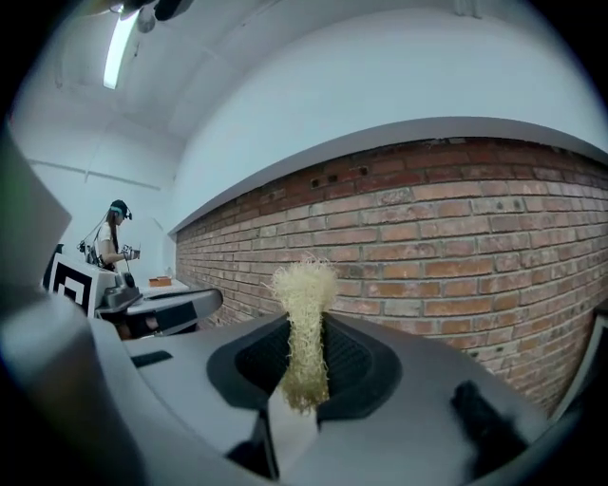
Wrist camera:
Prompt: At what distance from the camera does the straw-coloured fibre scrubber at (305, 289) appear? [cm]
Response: 9.8

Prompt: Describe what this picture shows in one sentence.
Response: A gripper holds up a pale yellow, fibrous object in a white room with a brick wall, while a person wearing headgear stands in the background on the left.

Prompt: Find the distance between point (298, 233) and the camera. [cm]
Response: 59.6

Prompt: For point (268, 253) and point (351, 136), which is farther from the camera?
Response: point (268, 253)

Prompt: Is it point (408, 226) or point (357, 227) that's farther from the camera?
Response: point (357, 227)

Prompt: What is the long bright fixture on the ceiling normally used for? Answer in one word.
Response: Lighting

